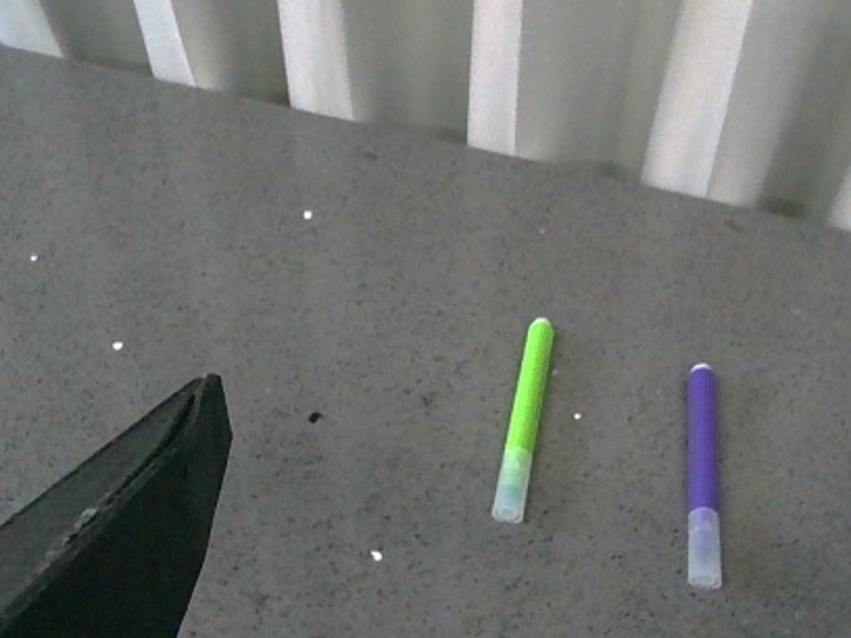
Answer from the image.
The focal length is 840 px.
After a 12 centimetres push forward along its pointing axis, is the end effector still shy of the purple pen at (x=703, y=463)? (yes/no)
yes
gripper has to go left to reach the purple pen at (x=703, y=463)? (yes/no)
no
